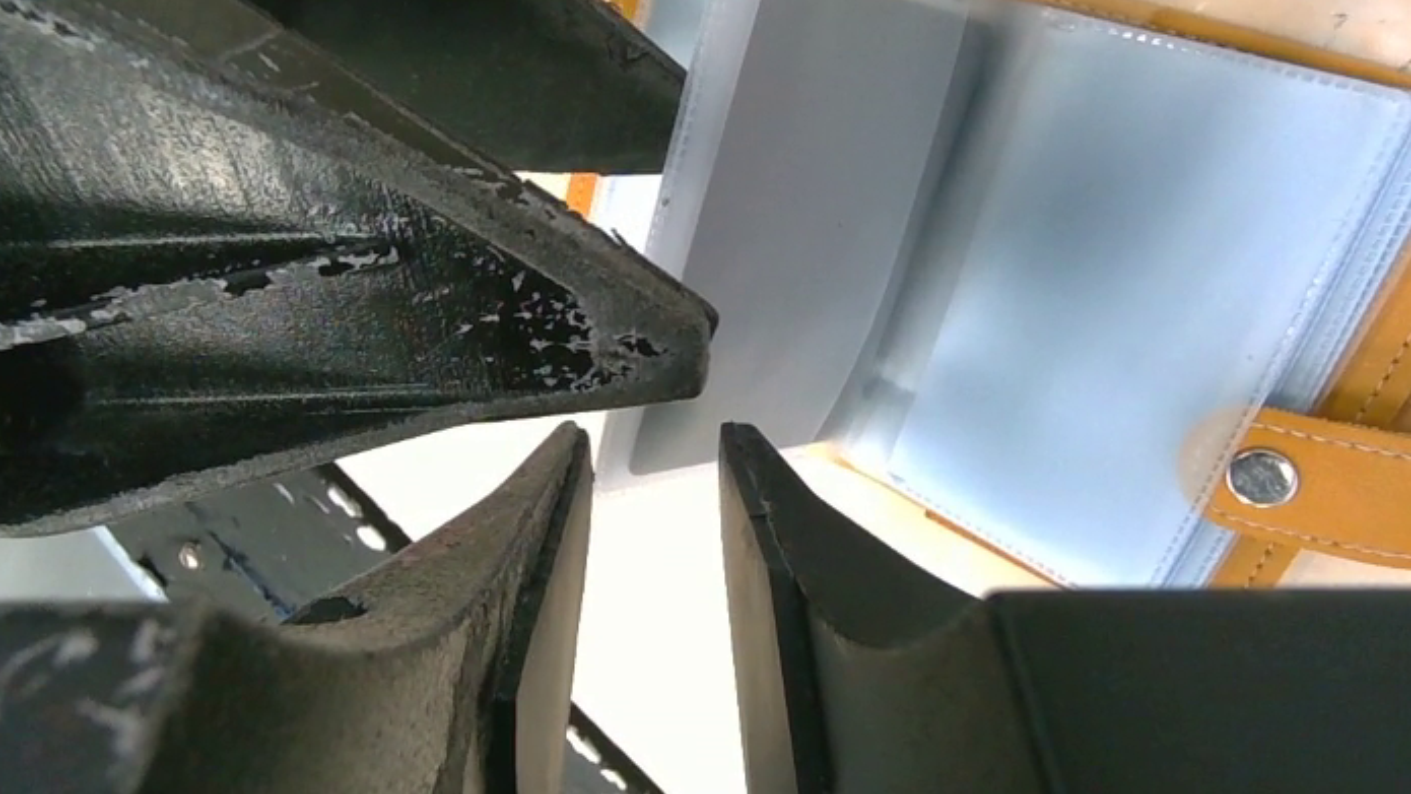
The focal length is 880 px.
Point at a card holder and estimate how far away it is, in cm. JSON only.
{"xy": [1101, 524], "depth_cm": 15.4}
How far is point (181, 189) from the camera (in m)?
0.079
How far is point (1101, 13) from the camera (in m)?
0.150
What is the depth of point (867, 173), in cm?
14.6
